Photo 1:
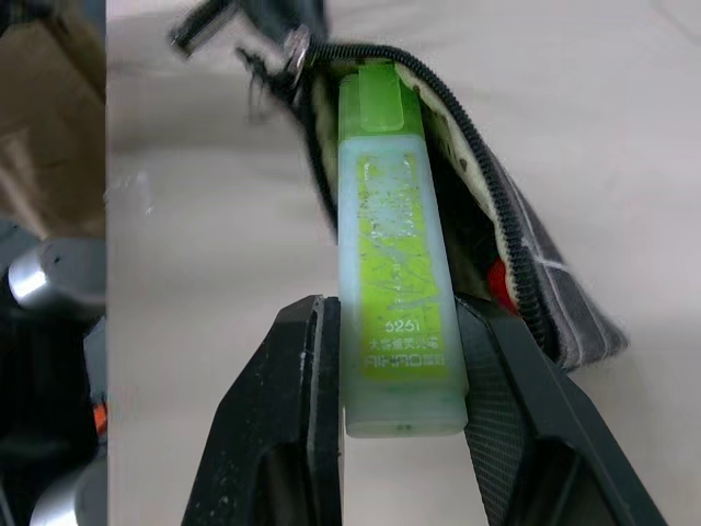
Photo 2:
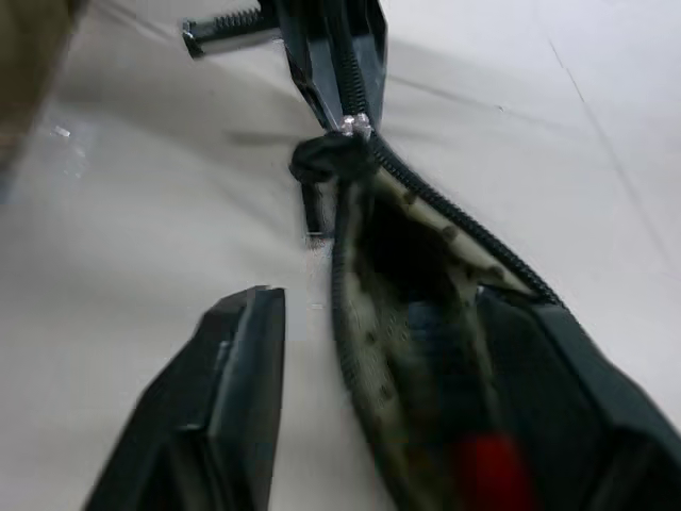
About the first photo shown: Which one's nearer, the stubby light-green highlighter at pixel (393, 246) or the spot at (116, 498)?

stubby light-green highlighter at pixel (393, 246)

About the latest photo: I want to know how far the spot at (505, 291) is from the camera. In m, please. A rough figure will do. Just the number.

0.10

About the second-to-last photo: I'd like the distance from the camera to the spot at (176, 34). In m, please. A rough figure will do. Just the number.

0.21

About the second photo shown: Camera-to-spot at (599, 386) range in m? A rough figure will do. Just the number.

0.06

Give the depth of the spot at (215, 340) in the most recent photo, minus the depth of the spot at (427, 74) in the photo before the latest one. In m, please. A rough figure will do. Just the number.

-0.05

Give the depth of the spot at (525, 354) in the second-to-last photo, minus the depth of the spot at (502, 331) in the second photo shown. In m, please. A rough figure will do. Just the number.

-0.02

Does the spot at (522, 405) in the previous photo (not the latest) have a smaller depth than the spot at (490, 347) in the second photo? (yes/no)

yes

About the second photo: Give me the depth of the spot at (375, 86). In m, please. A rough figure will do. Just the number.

0.14

